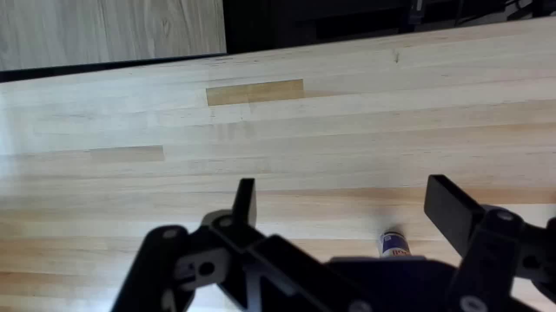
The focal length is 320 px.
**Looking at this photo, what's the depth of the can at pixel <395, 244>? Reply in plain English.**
Somewhere near 541 mm.

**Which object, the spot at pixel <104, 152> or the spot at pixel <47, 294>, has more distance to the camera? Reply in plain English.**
Probably the spot at pixel <47, 294>.

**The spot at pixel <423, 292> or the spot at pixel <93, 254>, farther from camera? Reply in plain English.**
The spot at pixel <93, 254> is deeper.

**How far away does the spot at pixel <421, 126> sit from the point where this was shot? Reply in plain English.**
Looks like 540 mm.

